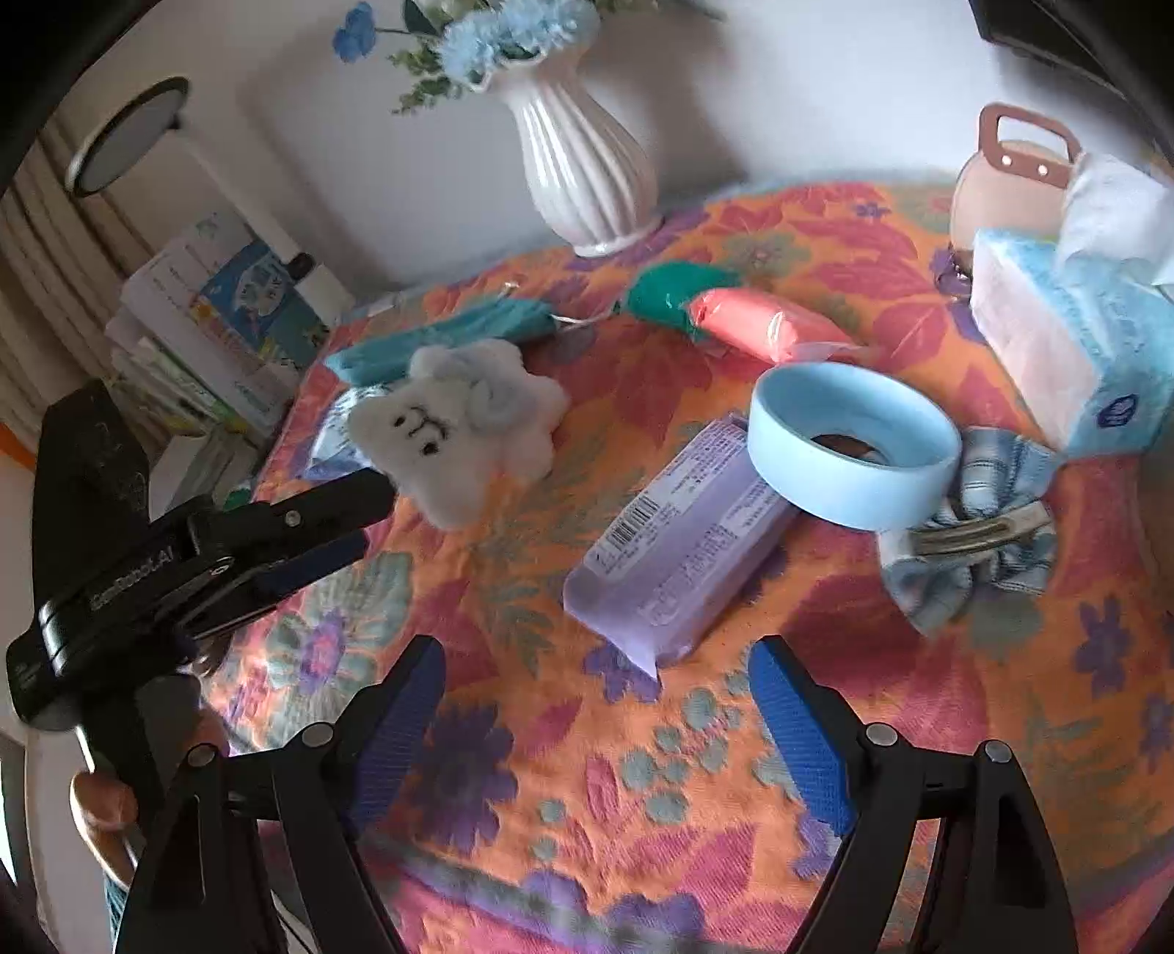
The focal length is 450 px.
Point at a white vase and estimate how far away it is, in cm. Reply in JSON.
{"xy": [580, 162], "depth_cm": 24.3}
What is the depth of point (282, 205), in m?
0.37
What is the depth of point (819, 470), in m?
0.10
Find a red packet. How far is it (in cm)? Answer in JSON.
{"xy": [764, 331], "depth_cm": 15.3}
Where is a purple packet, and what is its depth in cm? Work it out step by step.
Pixel: (683, 558)
Edge pixels: (634, 497), (742, 587)
Size in the image = √((742 - 634)² + (587 - 497)²) = 141 px
Physical size ≈ 4.4 cm
Distance from the camera = focal length × physical size / size in the image = 450 × 4.4 / 141 = 14.0 cm
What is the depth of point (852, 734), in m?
0.07
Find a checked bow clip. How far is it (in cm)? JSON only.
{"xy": [976, 544], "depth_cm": 9.3}
